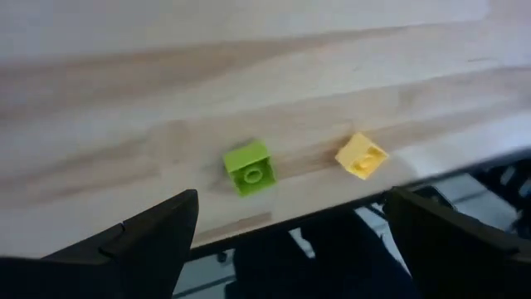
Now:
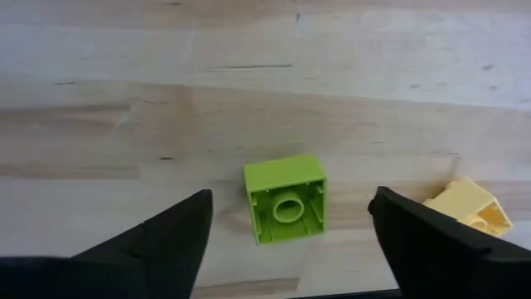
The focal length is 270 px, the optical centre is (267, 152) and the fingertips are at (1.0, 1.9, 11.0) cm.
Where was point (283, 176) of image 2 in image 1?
[246, 159]
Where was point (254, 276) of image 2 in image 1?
[243, 217]
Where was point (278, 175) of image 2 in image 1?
[243, 159]
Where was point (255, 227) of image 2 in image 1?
[236, 189]
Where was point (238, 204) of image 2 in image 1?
[223, 177]
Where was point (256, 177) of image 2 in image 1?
[231, 162]
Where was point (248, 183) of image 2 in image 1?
[227, 167]
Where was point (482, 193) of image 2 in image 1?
[366, 141]
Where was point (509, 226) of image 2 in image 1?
[386, 156]
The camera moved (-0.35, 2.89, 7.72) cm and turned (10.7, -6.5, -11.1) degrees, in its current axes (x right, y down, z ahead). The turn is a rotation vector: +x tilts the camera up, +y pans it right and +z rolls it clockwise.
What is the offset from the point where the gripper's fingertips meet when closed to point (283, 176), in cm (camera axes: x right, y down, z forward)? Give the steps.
Match in image 1: (246, 159)
Lens distortion: small
With the camera's turn undone = (246, 159) rotated by (-10.7, 6.5, 11.1) degrees = (271, 209)
Parallax in y = 209 - 176 = 33 px
Pixels from centre = 209 - 152 = 57 px
Depth = (focal length × move down - pixels from centre × move ahead) / parallax = (270 × 2.89 - 57 × 7.72) / 33 = (780.3 - 440.04) / 33 = 340.26 / 33 = 10.3 cm
Right of the camera = (x - centre x) × depth / focal length = (283 - 267) × 10.3 / 270 = 0.6 cm
Down from the camera = (y - centre y) × depth / focal length = (176 - 152) × 10.3 / 270 = 0.9 cm
From the fingertips = (right, down, depth) - fingertips = (0.6, 0.9, 10.3) - (1.0, 1.9, 11.0) = (-0.4, -1.0, -0.7) cm
Is that point where the fingertips would close? maybe
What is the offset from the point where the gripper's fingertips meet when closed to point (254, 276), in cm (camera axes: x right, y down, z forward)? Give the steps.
Match in image 1: (243, 217)
Lens distortion: small
With the camera's turn undone = (243, 217) rotated by (-10.7, 6.5, 11.1) degrees = (255, 269)
Parallax in y = 269 - 276 = -7 px, too small to triangulate
Estimated depth ≈ 16.6 cm
Right of the camera = (x - centre x) × depth / focal length = (254 - 267) × 16.6 / 270 = -0.8 cm
Down from the camera = (y - centre y) × depth / focal length = (276 - 152) × 16.6 / 270 = 7.6 cm
From the fingertips = (right, down, depth) - fingertips = (-0.8, 7.6, 16.6) - (1.0, 1.9, 11.0) = (-1.8, 5.7, 5.6) cm
Is that point where the fingertips would close? no
